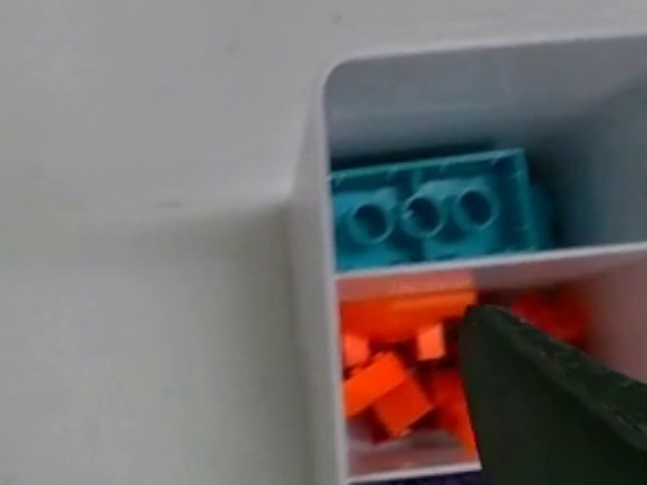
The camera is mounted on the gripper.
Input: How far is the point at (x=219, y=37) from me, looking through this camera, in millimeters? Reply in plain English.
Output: Estimated at 339 millimetres.
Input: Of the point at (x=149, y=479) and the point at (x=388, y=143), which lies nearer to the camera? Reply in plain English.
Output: The point at (x=388, y=143) sits closer.
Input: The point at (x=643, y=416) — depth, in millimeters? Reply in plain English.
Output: The depth is 98 millimetres.
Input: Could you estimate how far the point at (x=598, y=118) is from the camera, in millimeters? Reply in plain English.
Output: It's about 261 millimetres away.
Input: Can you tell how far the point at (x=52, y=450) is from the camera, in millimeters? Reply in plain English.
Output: It's roughly 306 millimetres from the lens.
